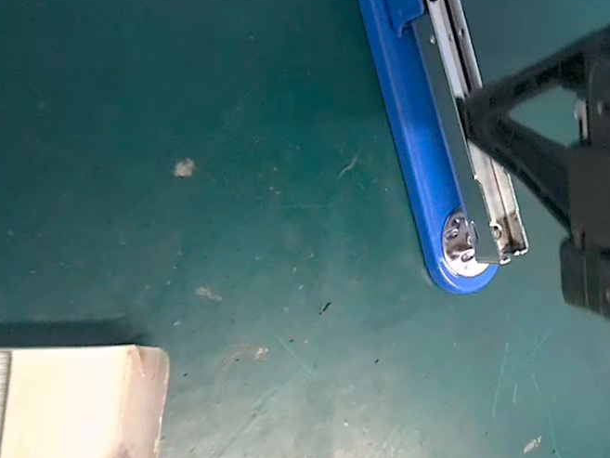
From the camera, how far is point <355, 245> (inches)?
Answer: 9.6 in
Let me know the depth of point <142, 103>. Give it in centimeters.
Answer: 21.6 cm
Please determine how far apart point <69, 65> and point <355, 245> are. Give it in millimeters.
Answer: 106 mm
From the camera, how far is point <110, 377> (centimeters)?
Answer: 20.8 cm
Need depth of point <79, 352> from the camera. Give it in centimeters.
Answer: 20.6 cm
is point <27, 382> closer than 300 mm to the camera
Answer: yes
